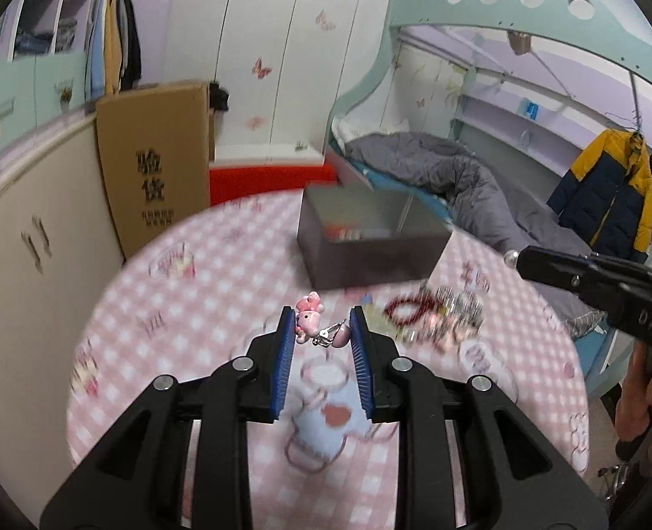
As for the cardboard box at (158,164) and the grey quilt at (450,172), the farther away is the grey quilt.
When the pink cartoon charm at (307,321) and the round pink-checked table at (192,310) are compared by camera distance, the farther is the round pink-checked table.
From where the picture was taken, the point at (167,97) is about 641 millimetres away.
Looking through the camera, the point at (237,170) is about 1268 millimetres away.
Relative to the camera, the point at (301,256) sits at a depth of 290 millimetres.
